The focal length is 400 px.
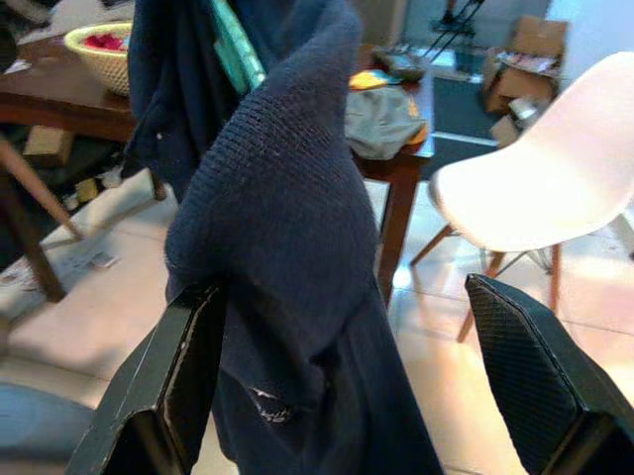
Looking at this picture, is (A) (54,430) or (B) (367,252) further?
(A) (54,430)

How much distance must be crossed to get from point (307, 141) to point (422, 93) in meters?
0.85

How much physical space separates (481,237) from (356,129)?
428mm

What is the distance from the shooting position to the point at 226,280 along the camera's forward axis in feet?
0.29

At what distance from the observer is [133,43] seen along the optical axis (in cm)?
15.4

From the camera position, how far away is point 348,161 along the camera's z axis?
0.09 metres

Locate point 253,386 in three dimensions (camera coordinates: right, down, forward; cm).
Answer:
(-1.8, 4.4, 11.2)

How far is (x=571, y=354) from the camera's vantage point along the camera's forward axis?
75mm

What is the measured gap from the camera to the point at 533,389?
0.248ft

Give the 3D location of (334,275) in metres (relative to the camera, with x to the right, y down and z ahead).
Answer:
(0.004, 0.010, 0.094)

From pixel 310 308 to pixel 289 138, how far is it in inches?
1.58

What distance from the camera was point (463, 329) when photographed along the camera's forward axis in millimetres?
1134

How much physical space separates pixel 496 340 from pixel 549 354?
1.8 centimetres

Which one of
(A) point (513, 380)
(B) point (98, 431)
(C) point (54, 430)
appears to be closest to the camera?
(B) point (98, 431)

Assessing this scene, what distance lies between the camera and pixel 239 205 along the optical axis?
0.09m

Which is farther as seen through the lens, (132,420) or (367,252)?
(367,252)

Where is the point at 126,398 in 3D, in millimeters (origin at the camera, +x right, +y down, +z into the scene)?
(-31, 27, 65)

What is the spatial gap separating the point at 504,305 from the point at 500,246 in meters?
0.88

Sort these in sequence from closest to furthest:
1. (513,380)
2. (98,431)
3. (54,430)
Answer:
(98,431) → (513,380) → (54,430)

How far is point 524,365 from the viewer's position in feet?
0.26

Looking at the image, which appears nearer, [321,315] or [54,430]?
[321,315]

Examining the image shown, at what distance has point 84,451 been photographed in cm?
6.0

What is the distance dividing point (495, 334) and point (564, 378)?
2.3cm
